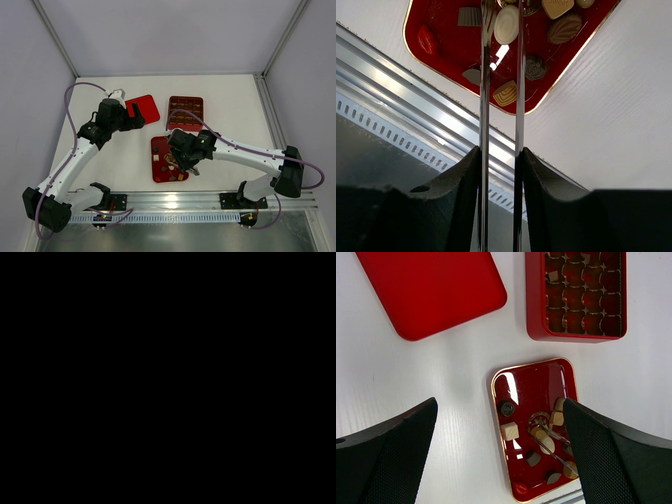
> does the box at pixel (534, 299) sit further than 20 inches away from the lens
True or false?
false
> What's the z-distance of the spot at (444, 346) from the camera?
around 12.7 inches
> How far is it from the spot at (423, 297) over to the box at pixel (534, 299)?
around 7.0 inches
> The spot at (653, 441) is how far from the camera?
around 2.9 inches
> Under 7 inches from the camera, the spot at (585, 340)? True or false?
false
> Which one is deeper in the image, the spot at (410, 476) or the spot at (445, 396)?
the spot at (445, 396)
